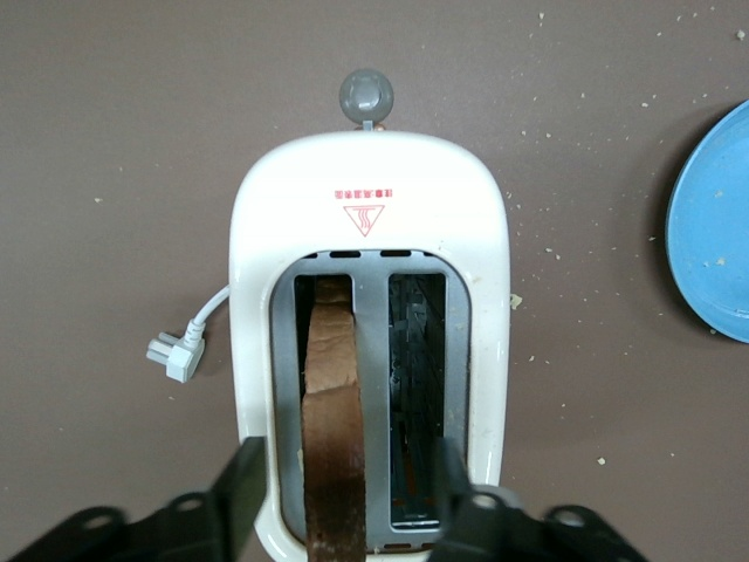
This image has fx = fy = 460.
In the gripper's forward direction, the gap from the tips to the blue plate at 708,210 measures 0.195 metres.
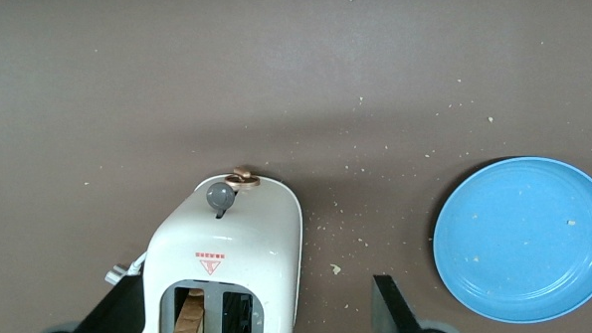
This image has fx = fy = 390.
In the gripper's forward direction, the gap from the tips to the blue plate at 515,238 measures 0.279 metres.
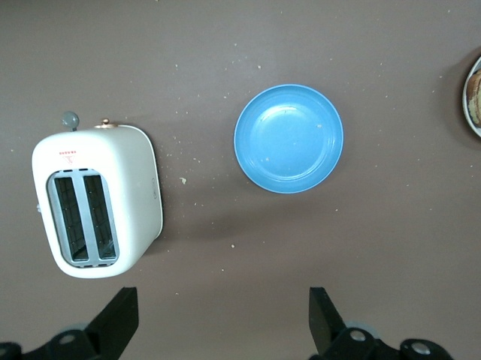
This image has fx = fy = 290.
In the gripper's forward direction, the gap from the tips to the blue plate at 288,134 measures 0.393 metres.
